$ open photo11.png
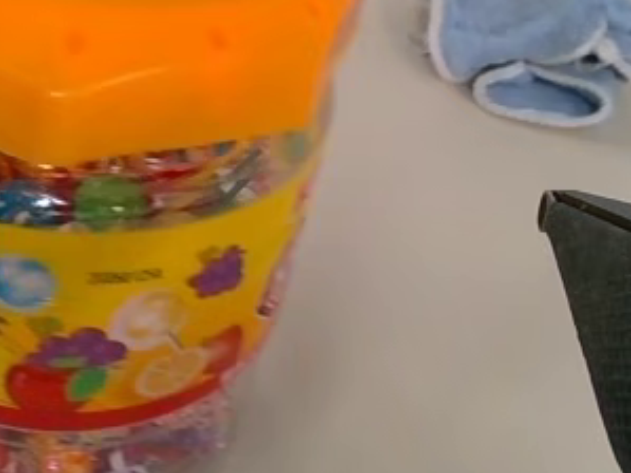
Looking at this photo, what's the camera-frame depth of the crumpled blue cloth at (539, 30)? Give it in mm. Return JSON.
{"estimate_mm": 547}
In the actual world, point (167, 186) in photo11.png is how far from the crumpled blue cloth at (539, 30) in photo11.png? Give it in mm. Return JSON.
{"estimate_mm": 427}
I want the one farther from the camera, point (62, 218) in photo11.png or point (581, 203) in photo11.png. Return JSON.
{"estimate": "point (62, 218) in photo11.png"}
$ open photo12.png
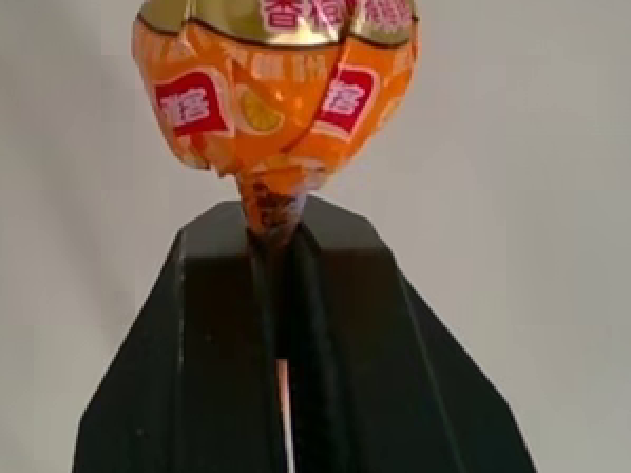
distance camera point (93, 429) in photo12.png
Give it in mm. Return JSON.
{"estimate_mm": 68}
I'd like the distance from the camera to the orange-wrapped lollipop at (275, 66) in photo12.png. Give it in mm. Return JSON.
{"estimate_mm": 77}
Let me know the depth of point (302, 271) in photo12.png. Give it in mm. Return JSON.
{"estimate_mm": 83}
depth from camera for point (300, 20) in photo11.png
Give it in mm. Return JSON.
{"estimate_mm": 176}
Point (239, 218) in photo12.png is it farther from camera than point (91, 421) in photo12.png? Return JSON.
{"estimate": true}
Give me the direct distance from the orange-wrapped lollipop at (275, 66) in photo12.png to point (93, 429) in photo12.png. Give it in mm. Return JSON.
{"estimate_mm": 36}
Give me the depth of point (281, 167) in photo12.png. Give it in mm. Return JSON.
{"estimate_mm": 83}
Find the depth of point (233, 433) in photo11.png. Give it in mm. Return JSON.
{"estimate_mm": 326}
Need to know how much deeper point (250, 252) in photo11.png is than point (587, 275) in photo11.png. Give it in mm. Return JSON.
{"estimate_mm": 110}
